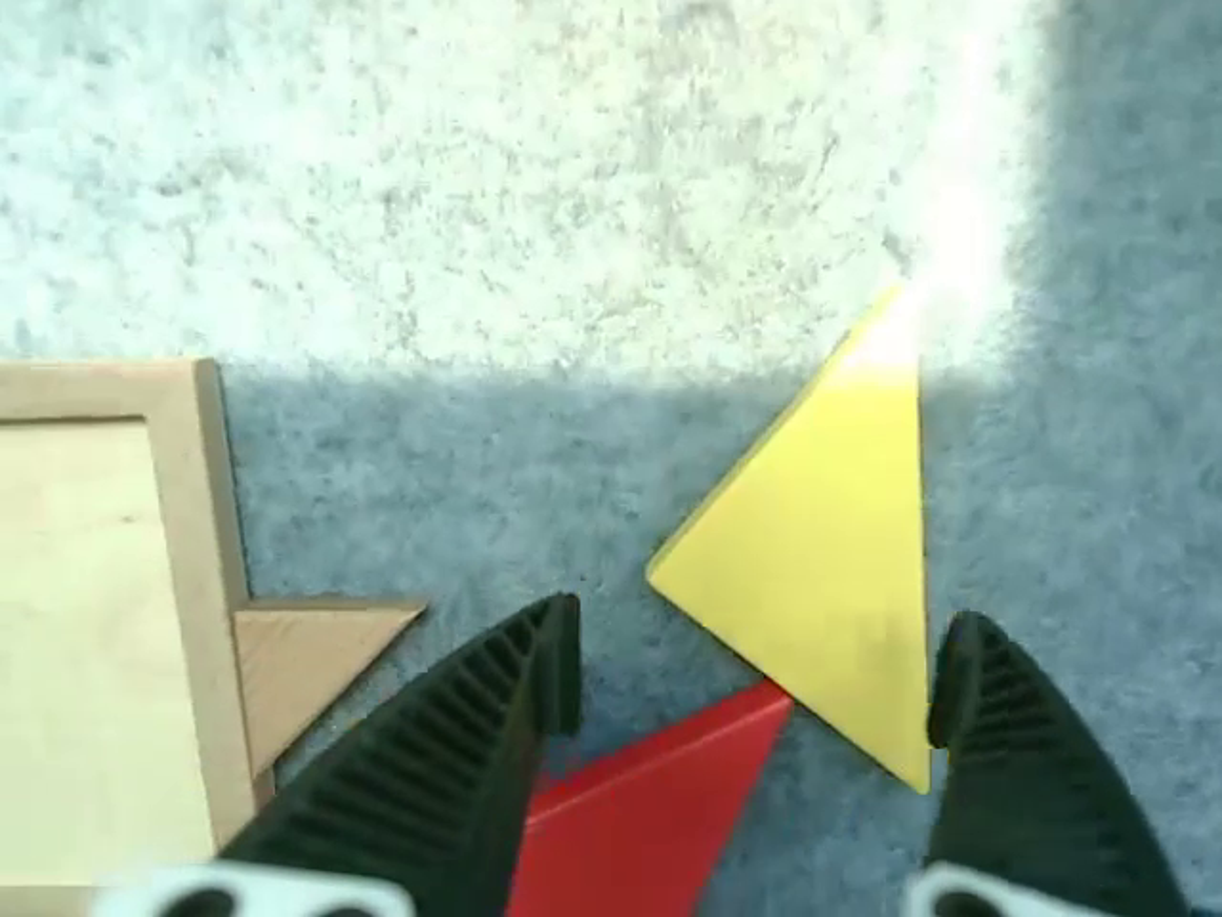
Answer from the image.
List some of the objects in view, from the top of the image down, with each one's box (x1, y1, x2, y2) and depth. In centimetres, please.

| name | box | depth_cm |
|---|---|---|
| yellow triangle block | [647, 294, 930, 793] | 15.2 |
| wooden triangle block | [235, 598, 424, 774] | 15.7 |
| red triangle block | [508, 682, 792, 917] | 15.5 |

